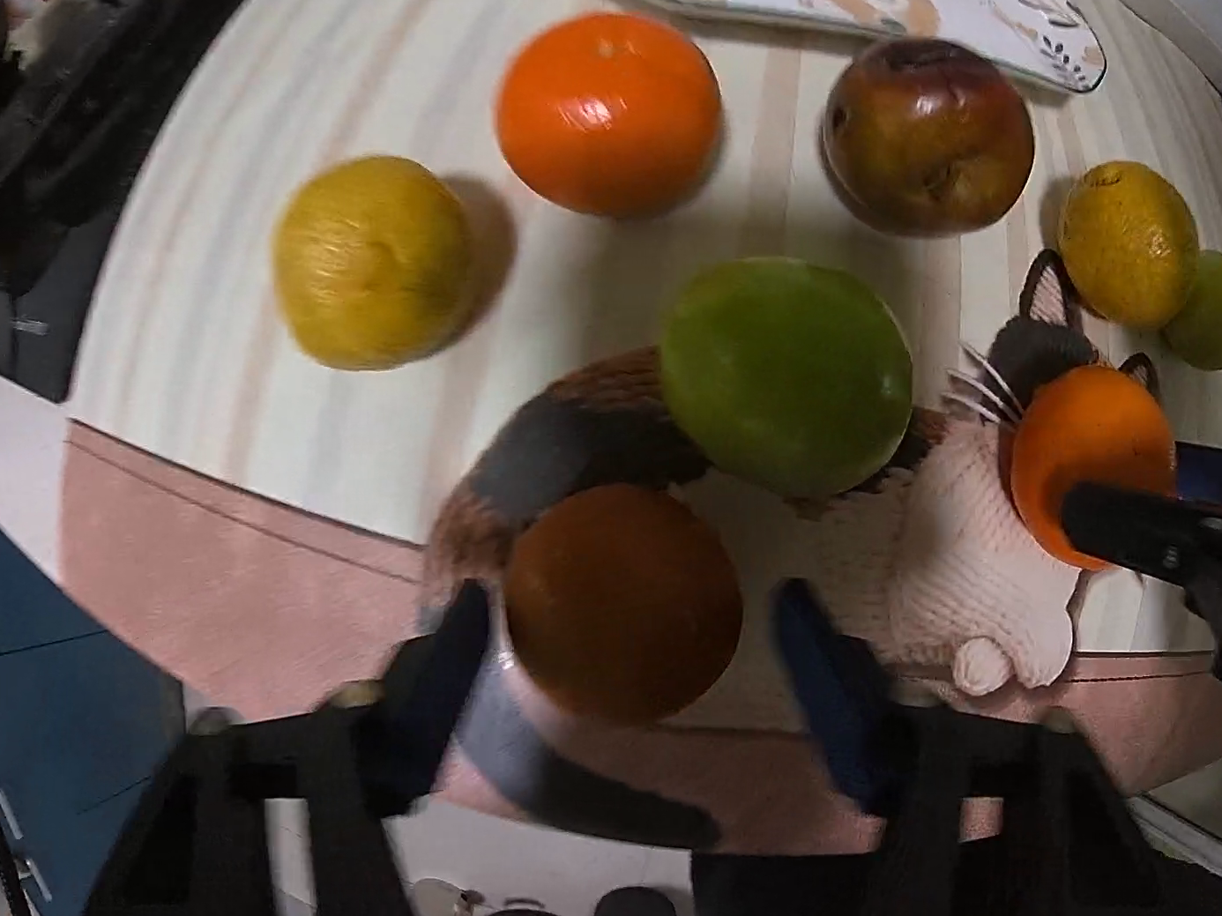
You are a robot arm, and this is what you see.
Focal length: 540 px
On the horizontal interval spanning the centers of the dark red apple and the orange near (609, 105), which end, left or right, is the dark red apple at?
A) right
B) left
A)

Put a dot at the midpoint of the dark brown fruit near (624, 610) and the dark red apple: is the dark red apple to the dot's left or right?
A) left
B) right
B)

